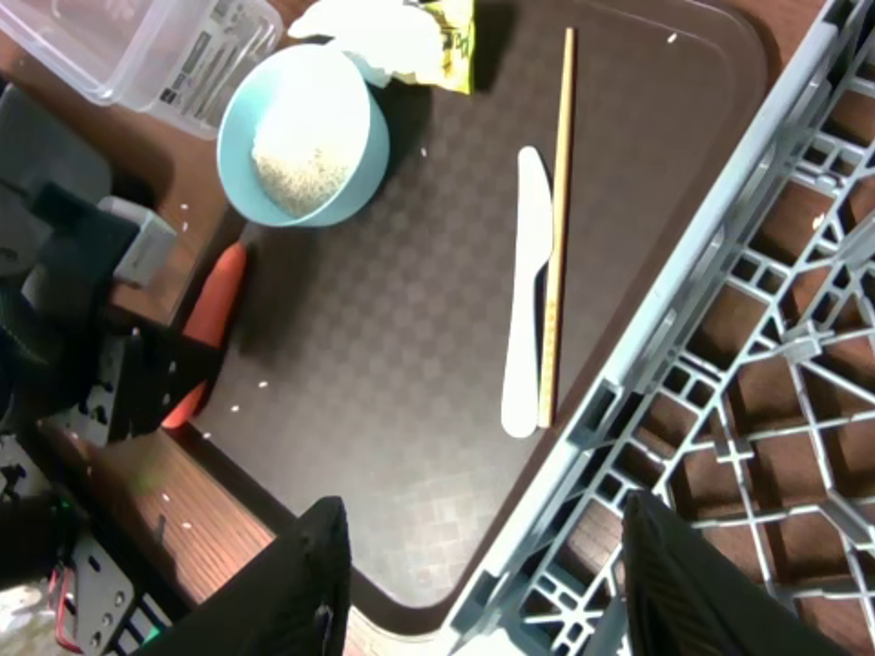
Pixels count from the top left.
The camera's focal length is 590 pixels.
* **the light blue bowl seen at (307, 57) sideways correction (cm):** left 11.4
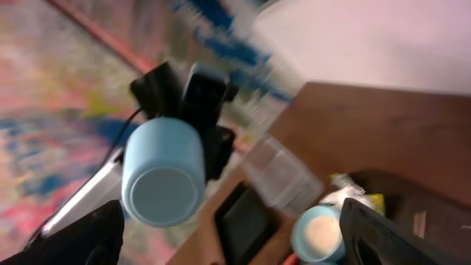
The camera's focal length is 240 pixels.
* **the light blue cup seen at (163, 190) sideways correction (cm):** left 4.9
